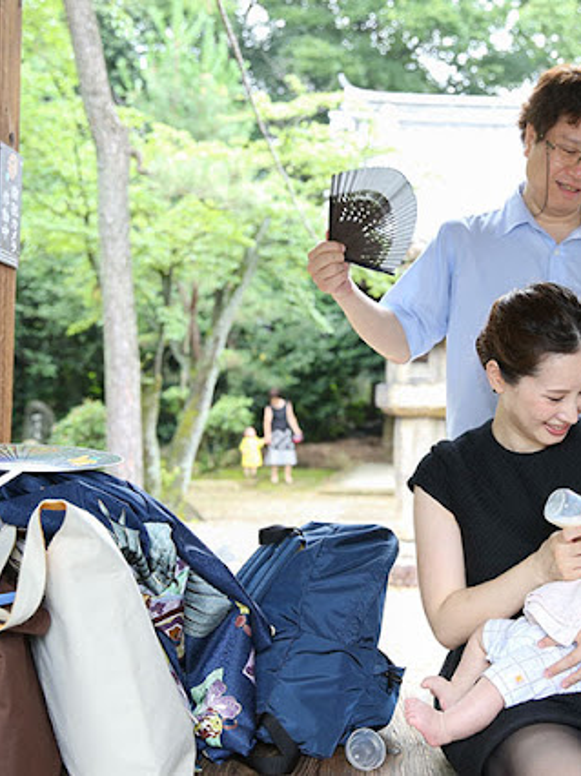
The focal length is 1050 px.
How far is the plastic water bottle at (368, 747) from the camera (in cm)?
188.9
